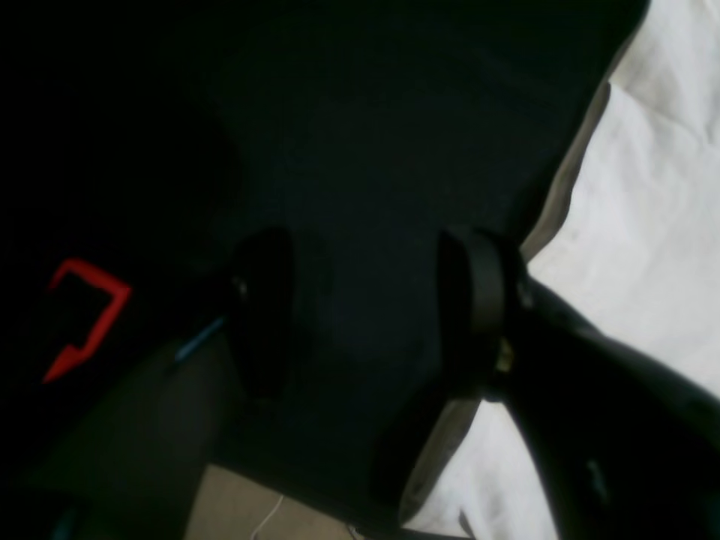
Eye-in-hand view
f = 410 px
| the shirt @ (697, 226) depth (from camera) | 190 millimetres |
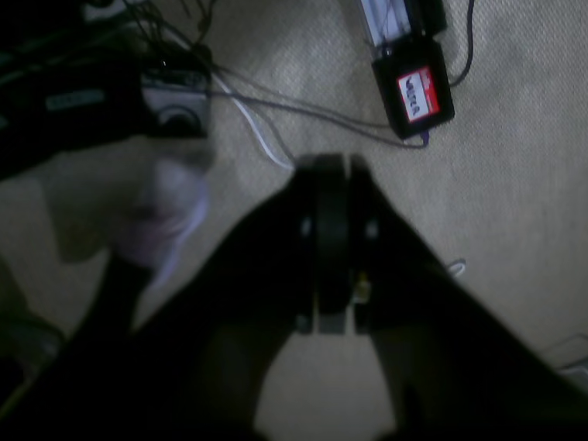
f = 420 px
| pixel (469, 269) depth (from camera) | 868 millimetres |
